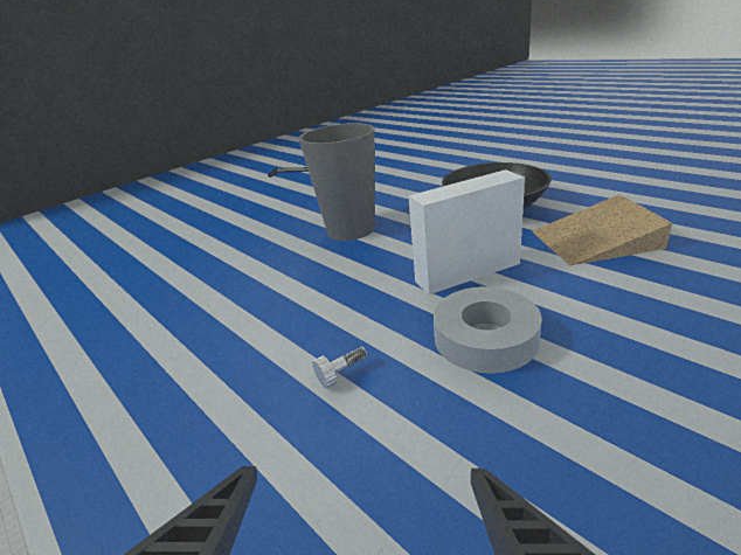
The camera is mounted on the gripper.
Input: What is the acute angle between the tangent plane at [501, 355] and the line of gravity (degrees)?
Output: 0
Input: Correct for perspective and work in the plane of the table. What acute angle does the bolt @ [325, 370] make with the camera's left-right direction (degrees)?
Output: 33
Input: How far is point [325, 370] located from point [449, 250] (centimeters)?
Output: 14
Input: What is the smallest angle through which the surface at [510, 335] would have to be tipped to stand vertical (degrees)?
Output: 90
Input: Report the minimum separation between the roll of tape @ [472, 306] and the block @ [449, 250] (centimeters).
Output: 3
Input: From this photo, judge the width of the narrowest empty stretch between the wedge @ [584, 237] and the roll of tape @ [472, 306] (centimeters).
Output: 8
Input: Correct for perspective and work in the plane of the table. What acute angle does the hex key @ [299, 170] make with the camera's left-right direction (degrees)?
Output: 15
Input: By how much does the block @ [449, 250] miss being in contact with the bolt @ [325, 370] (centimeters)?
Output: 9
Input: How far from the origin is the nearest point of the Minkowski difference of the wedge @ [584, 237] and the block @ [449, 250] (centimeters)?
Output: 4
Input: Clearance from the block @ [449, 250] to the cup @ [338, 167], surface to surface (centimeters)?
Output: 10
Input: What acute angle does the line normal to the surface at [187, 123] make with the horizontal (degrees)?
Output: 0
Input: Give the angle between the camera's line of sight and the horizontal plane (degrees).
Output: 31
